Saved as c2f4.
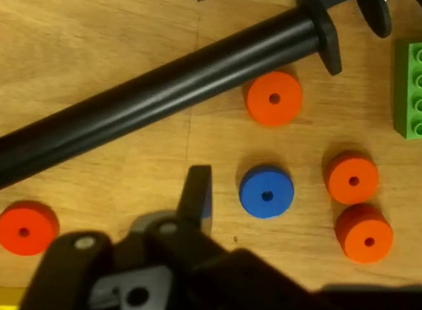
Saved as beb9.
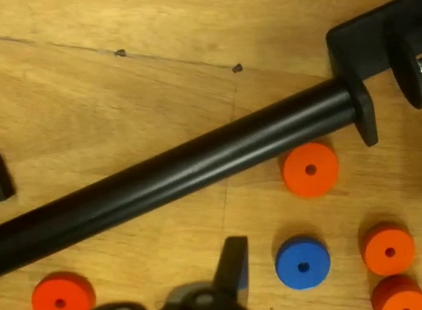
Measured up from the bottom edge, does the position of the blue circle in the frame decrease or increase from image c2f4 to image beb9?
decrease
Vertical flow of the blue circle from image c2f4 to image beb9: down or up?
down
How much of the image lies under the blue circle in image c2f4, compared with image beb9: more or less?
more
